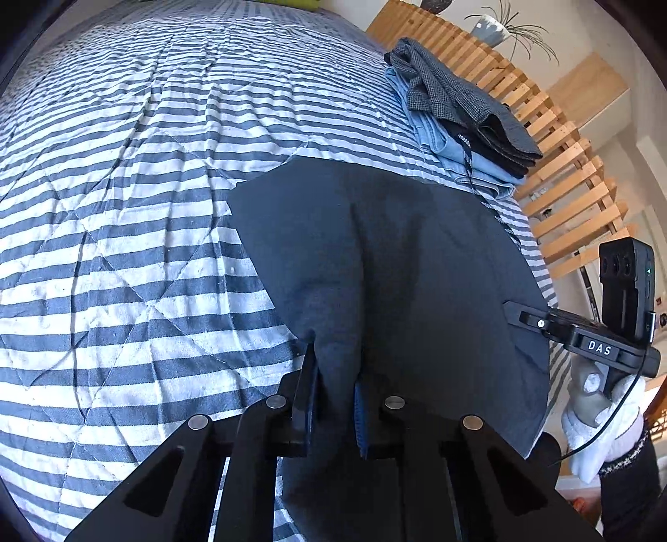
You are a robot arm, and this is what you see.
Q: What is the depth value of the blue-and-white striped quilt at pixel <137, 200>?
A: Approximately 0.099 metres.
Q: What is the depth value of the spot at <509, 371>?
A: Approximately 0.145 metres.
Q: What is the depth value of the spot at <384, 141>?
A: Approximately 0.225 metres.
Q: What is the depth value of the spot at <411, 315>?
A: Approximately 0.134 metres.
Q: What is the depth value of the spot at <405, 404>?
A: Approximately 0.069 metres.
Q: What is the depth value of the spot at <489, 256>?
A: Approximately 0.173 metres.
